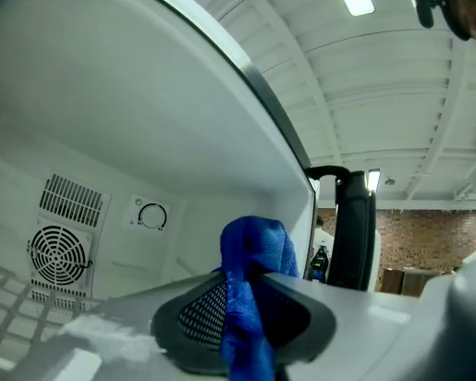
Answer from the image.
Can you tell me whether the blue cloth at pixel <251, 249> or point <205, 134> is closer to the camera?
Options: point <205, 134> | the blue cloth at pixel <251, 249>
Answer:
point <205, 134>
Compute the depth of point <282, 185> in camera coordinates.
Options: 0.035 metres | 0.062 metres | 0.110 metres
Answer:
0.110 metres
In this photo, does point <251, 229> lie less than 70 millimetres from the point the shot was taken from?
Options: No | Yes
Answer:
No
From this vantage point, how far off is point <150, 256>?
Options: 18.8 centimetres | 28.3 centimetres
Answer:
18.8 centimetres
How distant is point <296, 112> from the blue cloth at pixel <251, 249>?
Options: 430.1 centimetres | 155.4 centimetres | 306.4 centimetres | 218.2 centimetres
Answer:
218.2 centimetres
